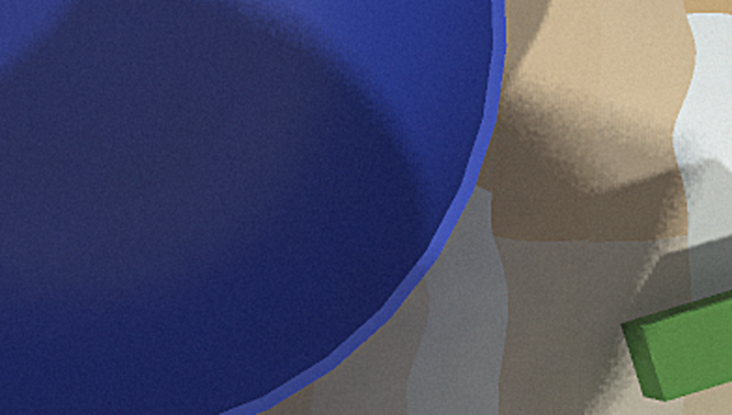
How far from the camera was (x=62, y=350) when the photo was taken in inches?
18.63

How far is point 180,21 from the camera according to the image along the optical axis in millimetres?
500

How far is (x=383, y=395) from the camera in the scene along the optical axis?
0.504m

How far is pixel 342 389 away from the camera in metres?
0.503

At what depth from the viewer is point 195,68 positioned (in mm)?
500

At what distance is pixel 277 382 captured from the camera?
1.448ft

